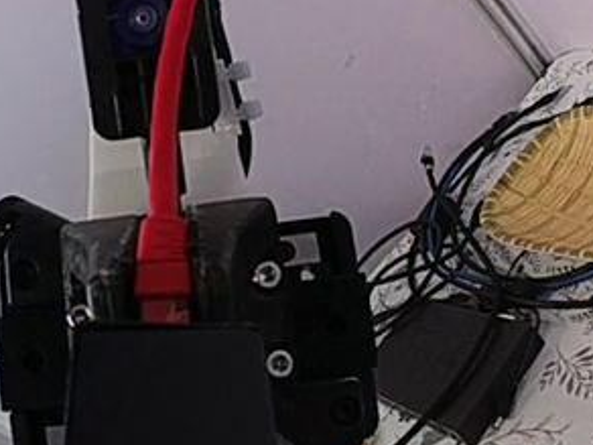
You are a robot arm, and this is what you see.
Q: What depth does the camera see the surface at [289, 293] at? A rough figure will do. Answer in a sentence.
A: The camera sees the surface at [289, 293] at a depth of 180 millimetres.
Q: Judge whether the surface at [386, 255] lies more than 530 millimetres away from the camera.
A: Yes.
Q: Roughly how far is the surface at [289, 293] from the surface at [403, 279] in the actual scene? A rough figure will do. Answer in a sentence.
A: From the surface at [289, 293] to the surface at [403, 279] it is 551 millimetres.
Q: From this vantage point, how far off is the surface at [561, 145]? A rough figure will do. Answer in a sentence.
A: From the lens, the surface at [561, 145] is about 643 millimetres away.
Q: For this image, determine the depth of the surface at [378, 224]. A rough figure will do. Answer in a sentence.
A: From where the picture was taken, the surface at [378, 224] is about 855 millimetres away.
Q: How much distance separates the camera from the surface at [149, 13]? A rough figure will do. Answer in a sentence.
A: Measured from the camera, the surface at [149, 13] is 177 millimetres away.
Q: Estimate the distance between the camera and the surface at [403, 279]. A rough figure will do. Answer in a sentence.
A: The surface at [403, 279] lies at roughly 717 millimetres from the camera.
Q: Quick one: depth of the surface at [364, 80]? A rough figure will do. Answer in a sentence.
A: From where the picture was taken, the surface at [364, 80] is about 817 millimetres away.
